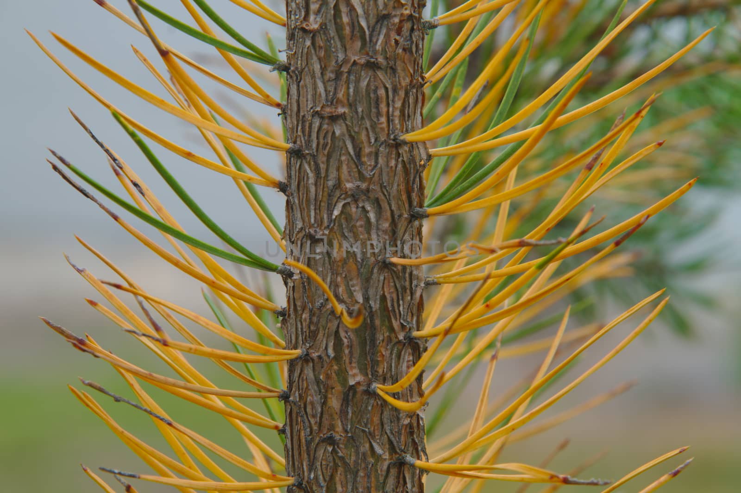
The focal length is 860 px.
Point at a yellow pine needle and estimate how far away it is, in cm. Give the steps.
Location: (568, 117)
Edge pixels: (434, 155), (710, 30)
Size in the image = sqrt((710 - 434)**2 + (155 - 30)**2) = 303 px
Actual size ~ 4.8 cm
Depth = focal length * actual size / size in the image = 860 * 4.8 / 303 = 13.6 cm
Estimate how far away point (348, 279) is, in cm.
14.0
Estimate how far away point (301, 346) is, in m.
0.14
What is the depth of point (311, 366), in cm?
14.2
